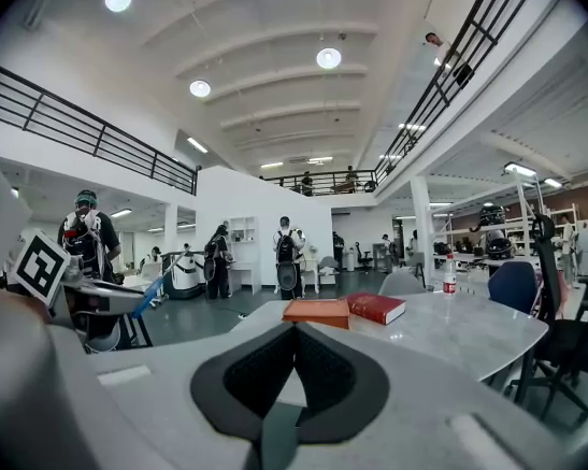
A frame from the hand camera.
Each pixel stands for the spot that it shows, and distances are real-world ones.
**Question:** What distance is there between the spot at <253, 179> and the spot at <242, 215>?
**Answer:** about 1.01m

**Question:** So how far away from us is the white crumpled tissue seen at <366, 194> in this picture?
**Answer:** I'd need a view that shows the white crumpled tissue, and this one doesn't.

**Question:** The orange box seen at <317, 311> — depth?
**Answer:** about 0.57m

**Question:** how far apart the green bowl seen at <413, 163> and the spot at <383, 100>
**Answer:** I can't spot any green bowl.

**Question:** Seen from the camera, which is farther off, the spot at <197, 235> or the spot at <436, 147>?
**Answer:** the spot at <197, 235>

